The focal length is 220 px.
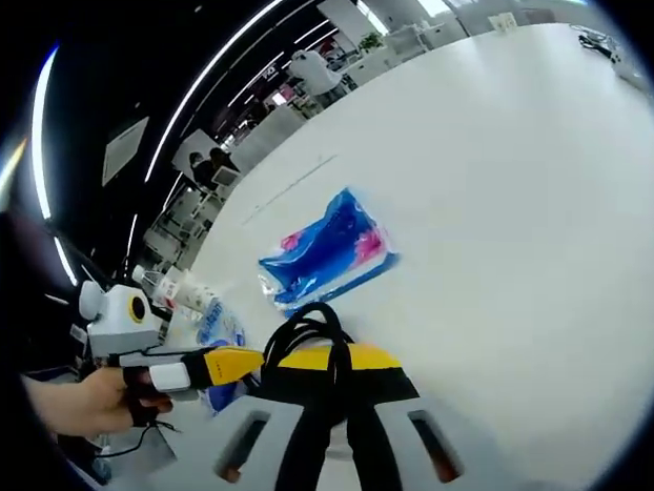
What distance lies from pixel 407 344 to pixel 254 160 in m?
1.212

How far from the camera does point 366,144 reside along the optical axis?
331 mm

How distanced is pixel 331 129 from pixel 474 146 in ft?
1.424

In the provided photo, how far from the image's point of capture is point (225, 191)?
3.174 m

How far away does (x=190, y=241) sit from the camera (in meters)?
4.405

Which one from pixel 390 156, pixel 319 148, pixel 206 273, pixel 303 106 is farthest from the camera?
pixel 303 106

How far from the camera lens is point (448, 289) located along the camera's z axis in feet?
0.408

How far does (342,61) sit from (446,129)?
497.4 centimetres

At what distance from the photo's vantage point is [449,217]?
0.154 metres

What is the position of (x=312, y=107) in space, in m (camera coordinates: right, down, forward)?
(-0.238, -2.099, 2.904)

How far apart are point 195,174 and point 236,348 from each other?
12.285 ft

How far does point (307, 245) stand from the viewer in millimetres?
210

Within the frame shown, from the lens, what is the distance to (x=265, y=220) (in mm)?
433

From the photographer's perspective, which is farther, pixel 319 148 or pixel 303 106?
pixel 303 106

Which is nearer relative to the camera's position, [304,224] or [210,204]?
[304,224]

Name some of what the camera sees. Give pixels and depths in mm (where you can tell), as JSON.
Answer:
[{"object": "blue tissue packet", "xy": [327, 250], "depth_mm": 212}, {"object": "bag", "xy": [217, 327], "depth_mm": 290}, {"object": "cable", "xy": [306, 329]}]

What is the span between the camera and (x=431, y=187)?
0.603 feet

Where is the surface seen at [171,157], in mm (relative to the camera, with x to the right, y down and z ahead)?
(-3775, -2135, 4076)
